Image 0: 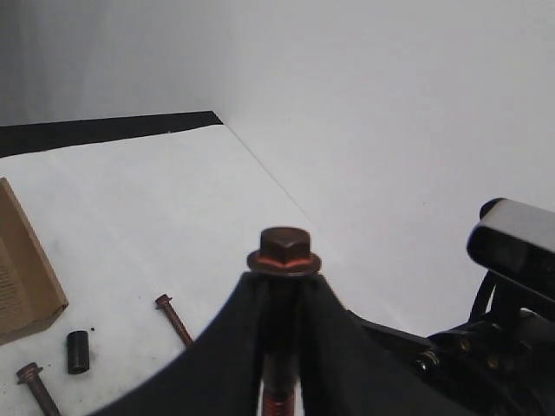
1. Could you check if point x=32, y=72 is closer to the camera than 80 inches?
yes
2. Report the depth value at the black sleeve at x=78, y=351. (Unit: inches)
15.0 inches
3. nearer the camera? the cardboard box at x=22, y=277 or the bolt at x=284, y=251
the bolt
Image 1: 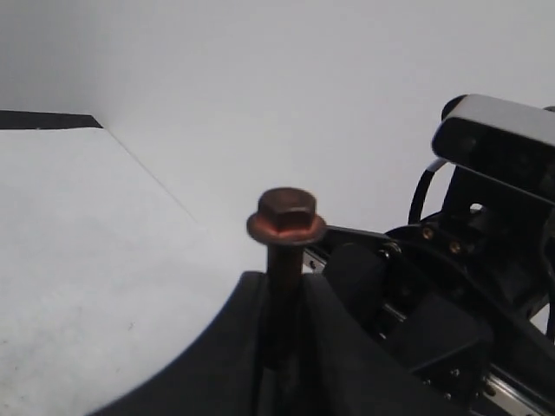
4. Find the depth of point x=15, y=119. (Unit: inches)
25.9 inches
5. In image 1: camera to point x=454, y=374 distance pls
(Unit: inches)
5.6 inches
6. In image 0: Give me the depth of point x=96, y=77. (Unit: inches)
39.5 inches
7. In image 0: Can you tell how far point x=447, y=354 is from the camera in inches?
6.9 inches
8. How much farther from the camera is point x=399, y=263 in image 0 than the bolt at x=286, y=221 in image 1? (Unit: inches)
24.7 inches
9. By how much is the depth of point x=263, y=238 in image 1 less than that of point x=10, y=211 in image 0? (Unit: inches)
12.1 inches
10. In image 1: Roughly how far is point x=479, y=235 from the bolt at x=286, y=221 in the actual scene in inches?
4.4 inches
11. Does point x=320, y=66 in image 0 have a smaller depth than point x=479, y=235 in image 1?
no
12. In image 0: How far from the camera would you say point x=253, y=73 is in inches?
30.8 inches
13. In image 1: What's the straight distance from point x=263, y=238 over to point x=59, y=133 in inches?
28.1 inches
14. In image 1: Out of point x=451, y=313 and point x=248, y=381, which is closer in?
point x=248, y=381
